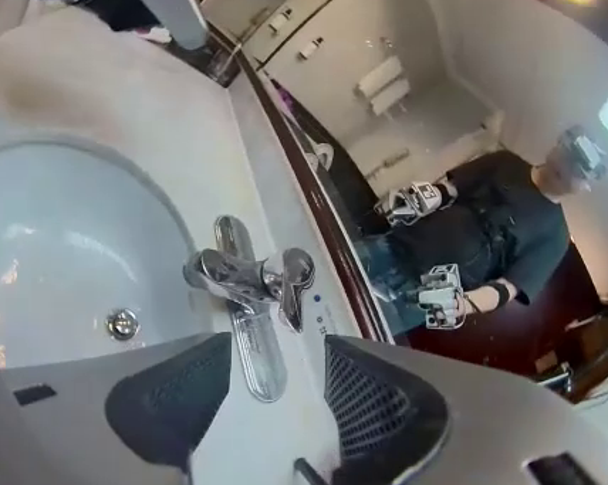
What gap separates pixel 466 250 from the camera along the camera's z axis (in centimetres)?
67.1

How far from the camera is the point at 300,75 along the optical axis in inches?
47.21

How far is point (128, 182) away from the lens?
218 millimetres

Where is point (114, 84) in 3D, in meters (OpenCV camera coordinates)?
(-0.336, -0.283, 0.238)

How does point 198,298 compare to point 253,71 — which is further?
point 253,71

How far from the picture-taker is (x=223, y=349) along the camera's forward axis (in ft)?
0.319

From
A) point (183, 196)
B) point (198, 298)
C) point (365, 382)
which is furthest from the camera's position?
point (183, 196)

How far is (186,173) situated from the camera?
0.304 meters

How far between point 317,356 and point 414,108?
82.66 inches

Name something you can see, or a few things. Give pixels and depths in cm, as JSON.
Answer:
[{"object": "lever", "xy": [291, 278], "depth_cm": 21.6}, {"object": "faucet", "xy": [239, 275], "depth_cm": 18.5}, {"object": "base plate", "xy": [259, 355], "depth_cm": 25.2}]

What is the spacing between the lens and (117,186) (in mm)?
206

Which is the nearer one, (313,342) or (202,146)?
(313,342)

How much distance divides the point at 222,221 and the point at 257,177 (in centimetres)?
17.5

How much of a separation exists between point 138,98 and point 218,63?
0.519 metres

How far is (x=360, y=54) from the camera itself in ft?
3.789

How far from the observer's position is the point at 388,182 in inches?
69.23

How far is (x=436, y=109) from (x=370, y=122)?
603 mm

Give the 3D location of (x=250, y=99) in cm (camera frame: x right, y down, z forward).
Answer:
(-14.8, -41.5, 53.3)
